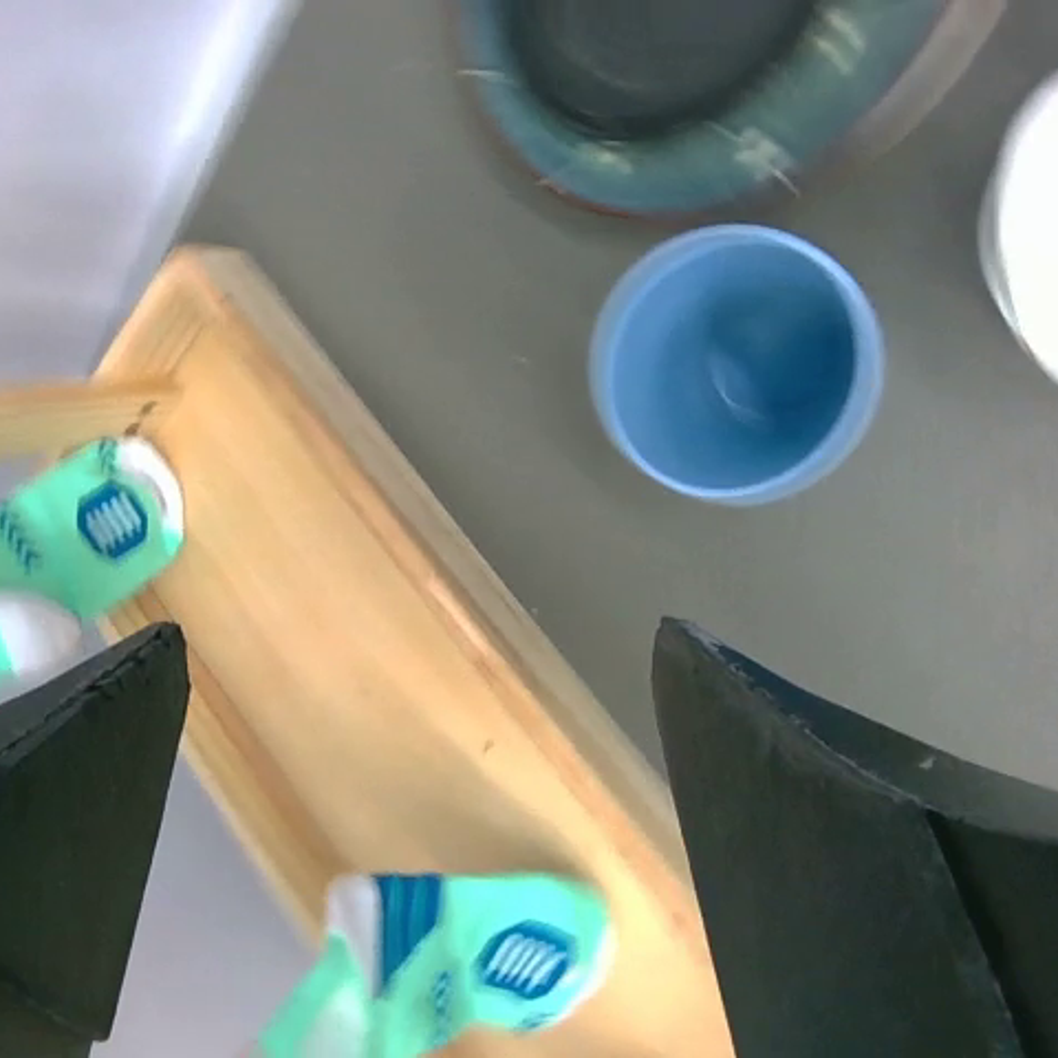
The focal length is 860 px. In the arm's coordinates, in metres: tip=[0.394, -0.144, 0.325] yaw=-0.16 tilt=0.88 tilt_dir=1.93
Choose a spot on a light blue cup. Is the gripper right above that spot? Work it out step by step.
Light blue cup: pixel (739, 342)
Going straight down, the gripper lands at: (753, 491)
Error right in the picture ≈ -0.007 m
Error up in the picture ≈ 0.069 m
Picture right, in the arm's axes = (cos(yaw), sin(yaw)) = (cos(-0.16), sin(-0.16)) = (0.987, -0.159)
Picture up, in the arm's axes = (-sin(yaw), cos(yaw)) = (0.159, 0.987)
Move = error right · picture right + error up · picture up = -0.007 · (0.987, -0.159) + 0.069 · (0.159, 0.987) = (0.004, 0.069) m
New position = tip + move = (0.394, -0.144) + (0.004, 0.069) = (0.398, -0.075) m
Length of the move = √(0.004² + 0.069²) = 0.069 m
Lined up (within 0.02 m)? 0.069 ≥ 0.02, so no
